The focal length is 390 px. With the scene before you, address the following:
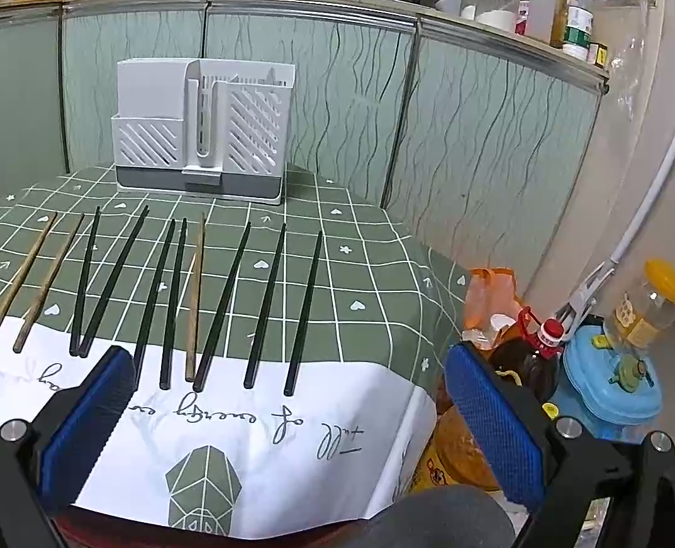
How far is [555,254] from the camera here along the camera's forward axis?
827 mm

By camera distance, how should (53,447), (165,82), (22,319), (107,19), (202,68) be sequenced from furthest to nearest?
(107,19), (202,68), (165,82), (22,319), (53,447)

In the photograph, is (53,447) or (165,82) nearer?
(53,447)

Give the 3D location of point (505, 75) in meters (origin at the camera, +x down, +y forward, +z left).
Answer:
(-0.390, 0.658, -0.355)

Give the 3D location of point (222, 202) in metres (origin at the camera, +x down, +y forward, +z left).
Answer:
(-0.095, 0.496, 0.154)

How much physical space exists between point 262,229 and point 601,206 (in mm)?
680

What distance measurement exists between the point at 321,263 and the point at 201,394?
211 millimetres

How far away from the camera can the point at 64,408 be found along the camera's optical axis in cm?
6.9

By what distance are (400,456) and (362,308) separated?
0.521ft

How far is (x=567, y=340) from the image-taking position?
2.351 ft

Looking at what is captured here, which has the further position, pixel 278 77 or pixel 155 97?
pixel 278 77

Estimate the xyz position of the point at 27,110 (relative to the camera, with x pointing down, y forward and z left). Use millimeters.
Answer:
(-407, 678, 774)

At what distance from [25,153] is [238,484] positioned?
1.002 m

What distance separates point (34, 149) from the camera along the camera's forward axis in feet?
2.471

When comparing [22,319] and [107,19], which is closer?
[22,319]

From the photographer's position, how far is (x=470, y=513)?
212 millimetres

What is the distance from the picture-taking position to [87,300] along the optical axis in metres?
0.307

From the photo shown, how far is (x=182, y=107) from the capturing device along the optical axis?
0.424 meters

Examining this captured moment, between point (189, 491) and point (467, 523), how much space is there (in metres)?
0.177

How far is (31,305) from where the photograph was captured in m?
0.278

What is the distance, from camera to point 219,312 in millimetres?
337

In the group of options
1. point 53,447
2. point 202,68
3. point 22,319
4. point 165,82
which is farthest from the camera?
point 202,68

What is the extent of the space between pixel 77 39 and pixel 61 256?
2.518 feet
